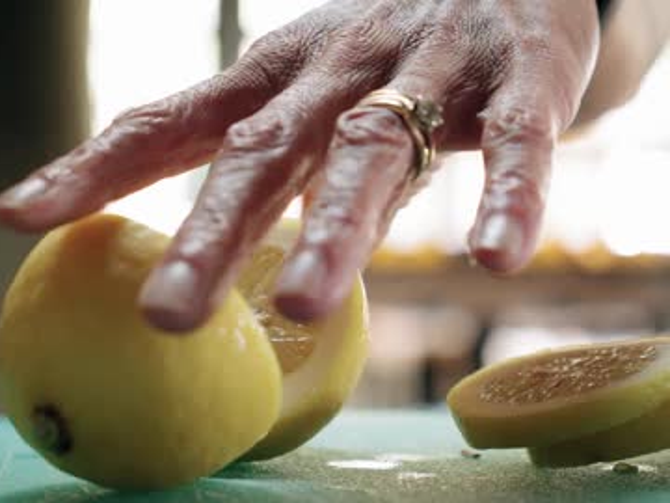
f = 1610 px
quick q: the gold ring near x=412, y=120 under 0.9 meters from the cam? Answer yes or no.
yes
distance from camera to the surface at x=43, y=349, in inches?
Somewhere near 14.1 inches.
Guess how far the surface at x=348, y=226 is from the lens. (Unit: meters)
About 0.361 meters from the camera.
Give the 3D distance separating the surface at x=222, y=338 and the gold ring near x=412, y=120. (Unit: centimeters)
Just about 8.7 centimeters.
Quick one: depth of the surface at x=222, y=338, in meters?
It's about 0.361 meters away.
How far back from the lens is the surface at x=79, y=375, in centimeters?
35.2 centimeters, roughly.
